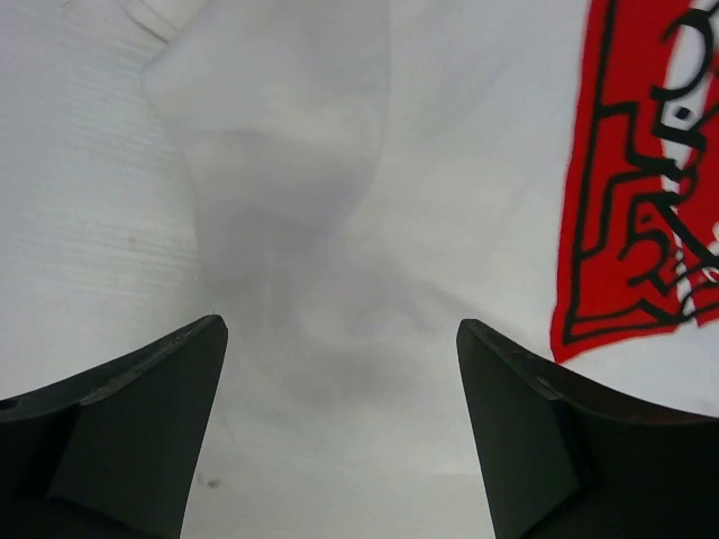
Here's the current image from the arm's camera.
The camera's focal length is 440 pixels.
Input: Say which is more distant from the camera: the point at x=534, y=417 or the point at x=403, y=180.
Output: point at x=403, y=180
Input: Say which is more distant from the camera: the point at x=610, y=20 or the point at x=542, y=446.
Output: point at x=610, y=20
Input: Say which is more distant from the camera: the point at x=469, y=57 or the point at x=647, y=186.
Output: point at x=647, y=186
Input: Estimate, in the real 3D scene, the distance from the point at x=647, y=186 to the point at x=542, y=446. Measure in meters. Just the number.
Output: 0.245
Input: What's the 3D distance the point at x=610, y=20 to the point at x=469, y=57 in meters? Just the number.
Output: 0.078
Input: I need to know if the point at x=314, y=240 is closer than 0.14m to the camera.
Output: no
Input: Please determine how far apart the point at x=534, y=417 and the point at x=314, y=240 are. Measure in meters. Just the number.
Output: 0.157
